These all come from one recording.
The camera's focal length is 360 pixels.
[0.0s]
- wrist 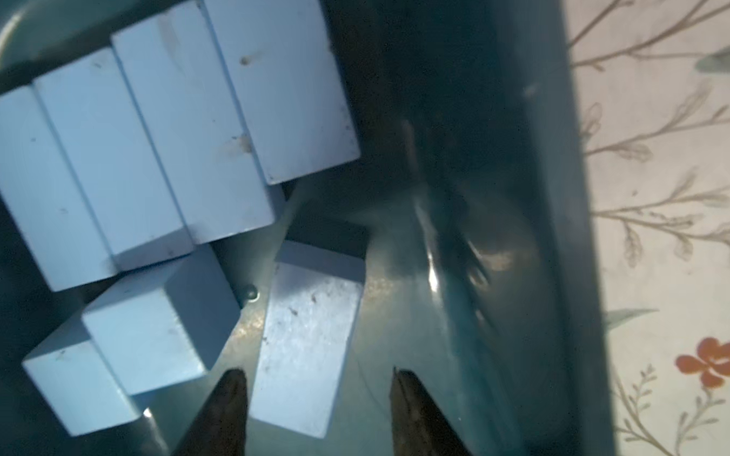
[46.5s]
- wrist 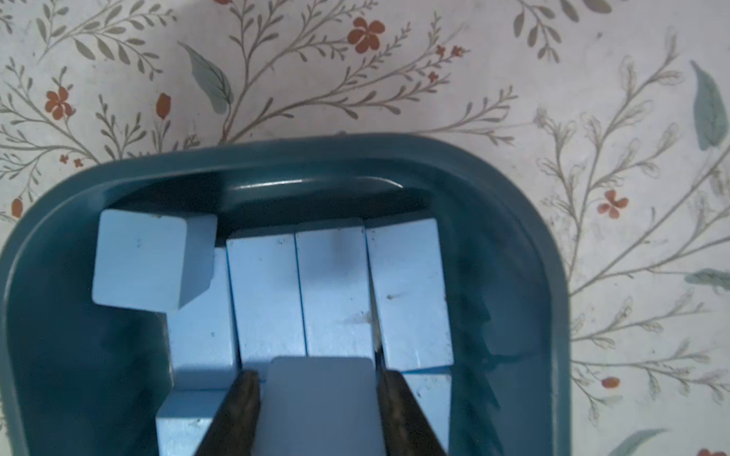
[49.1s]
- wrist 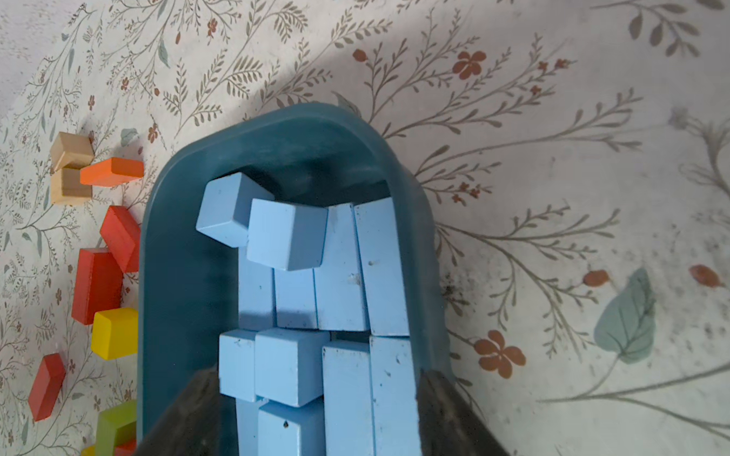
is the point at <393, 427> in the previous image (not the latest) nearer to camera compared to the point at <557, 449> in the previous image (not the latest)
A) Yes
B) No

A

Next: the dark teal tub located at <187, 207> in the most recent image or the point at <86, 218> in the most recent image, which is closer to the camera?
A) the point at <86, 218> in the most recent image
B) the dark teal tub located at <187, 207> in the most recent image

B

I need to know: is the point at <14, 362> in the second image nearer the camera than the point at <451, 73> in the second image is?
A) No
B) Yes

B

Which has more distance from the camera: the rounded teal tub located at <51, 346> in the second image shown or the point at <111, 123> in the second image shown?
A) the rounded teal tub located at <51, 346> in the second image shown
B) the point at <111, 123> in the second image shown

B

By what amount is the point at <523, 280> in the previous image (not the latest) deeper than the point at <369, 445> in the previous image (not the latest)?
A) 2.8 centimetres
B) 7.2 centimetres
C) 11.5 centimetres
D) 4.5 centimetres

D

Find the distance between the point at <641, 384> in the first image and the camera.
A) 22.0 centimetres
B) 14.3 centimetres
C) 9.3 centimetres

B

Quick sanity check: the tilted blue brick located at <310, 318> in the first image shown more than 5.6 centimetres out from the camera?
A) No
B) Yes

B

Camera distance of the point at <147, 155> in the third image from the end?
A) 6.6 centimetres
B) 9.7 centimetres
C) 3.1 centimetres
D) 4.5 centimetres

B

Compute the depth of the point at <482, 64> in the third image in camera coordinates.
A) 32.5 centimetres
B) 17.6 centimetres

B

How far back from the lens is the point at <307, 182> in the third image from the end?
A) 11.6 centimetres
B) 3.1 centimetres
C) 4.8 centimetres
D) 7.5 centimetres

A

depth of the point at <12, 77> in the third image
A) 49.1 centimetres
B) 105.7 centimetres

A

